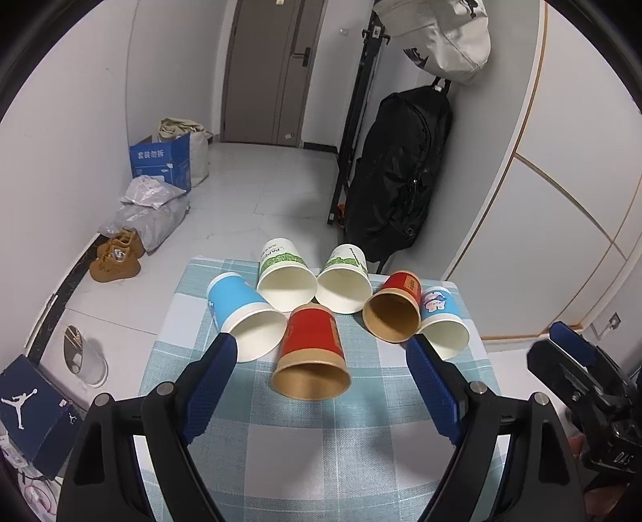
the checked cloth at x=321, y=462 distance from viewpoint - 18.1 cm
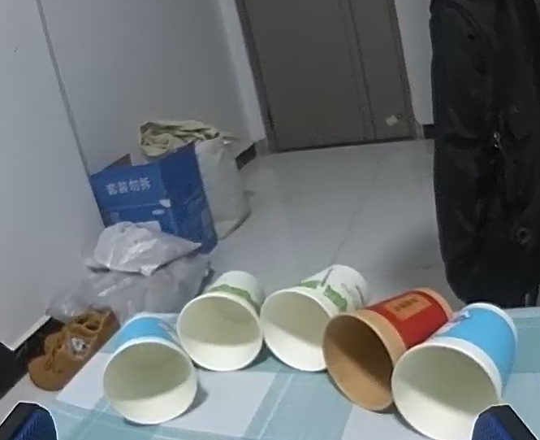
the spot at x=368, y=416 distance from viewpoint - 32.3 cm
